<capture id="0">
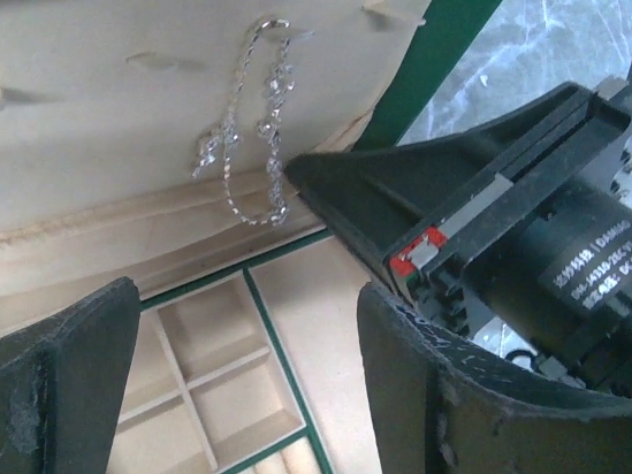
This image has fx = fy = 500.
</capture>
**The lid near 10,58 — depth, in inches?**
4 inches

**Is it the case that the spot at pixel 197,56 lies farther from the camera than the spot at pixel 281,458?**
nope

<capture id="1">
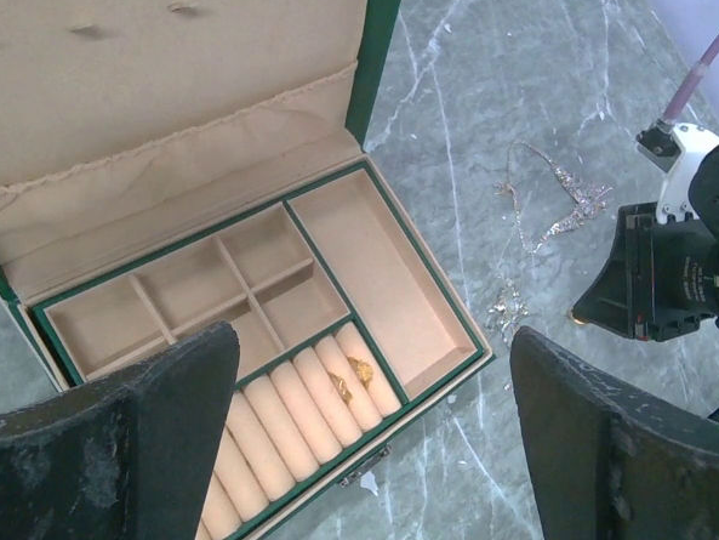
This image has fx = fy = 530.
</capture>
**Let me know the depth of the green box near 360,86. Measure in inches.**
13 inches

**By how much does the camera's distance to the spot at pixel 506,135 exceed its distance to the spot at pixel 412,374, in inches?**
6 inches

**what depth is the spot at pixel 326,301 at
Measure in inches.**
14 inches

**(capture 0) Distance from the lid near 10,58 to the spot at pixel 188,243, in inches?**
5 inches

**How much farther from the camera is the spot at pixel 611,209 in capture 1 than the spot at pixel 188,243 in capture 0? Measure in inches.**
11 inches

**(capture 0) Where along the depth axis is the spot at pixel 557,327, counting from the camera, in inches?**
6 inches

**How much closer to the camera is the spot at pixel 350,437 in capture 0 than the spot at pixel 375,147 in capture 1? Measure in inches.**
7 inches

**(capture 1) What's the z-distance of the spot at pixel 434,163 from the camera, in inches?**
18 inches

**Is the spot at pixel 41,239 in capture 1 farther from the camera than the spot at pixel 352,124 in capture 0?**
yep

